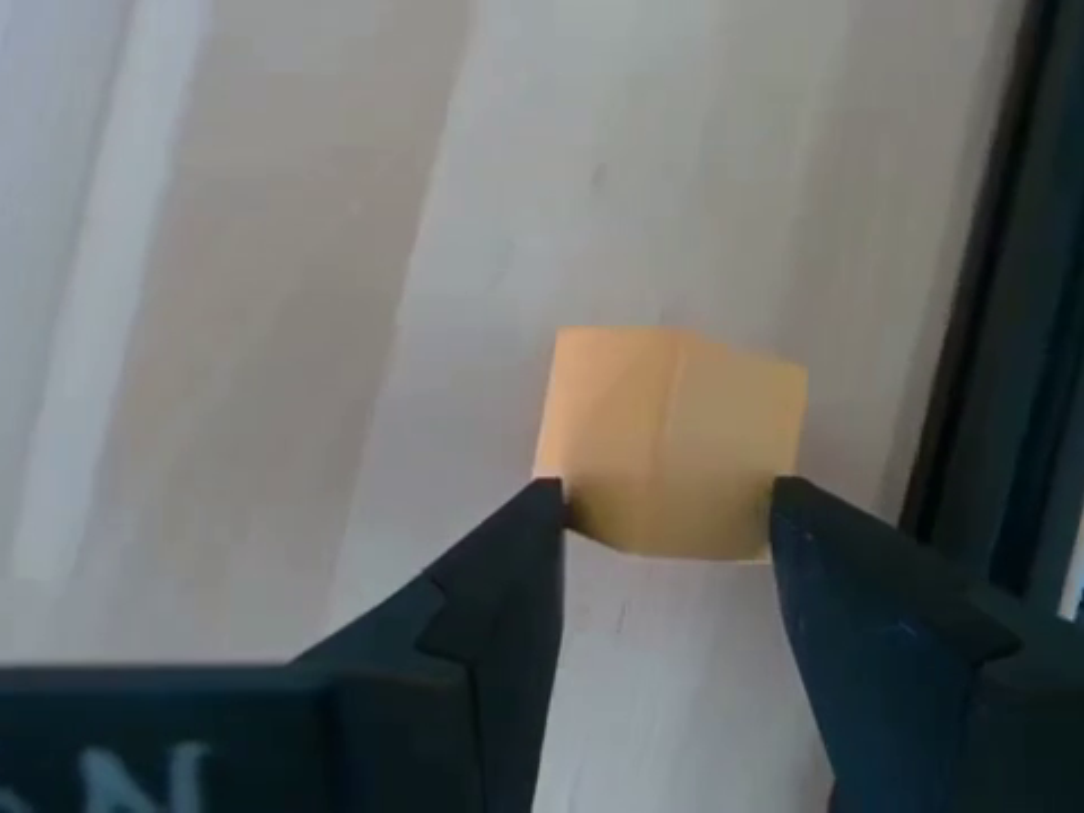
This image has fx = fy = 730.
The 3D distance between the orange block located at [674, 441] and the black frame rail located at [1021, 294] comes to 6.9 cm.
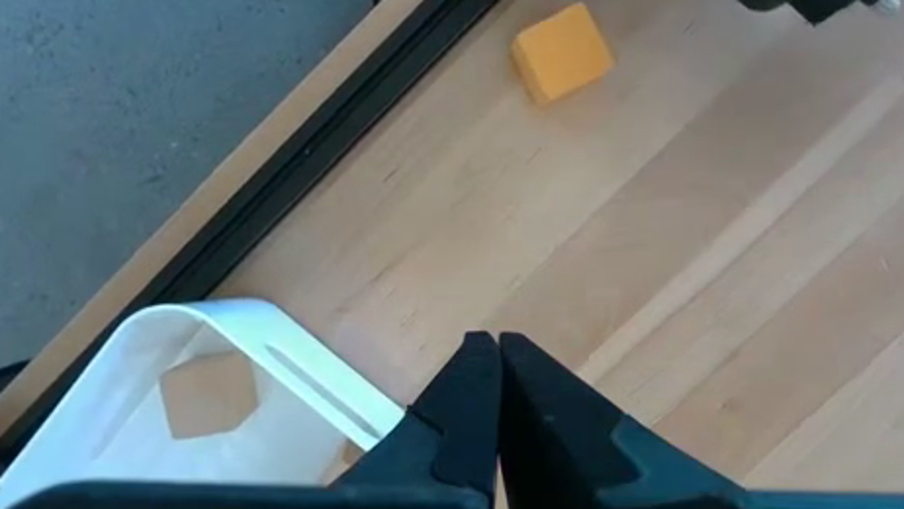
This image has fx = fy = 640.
The 3D distance between the black frame rail located at [296, 151] and the orange block located at [562, 51] comes to 12.2 cm.
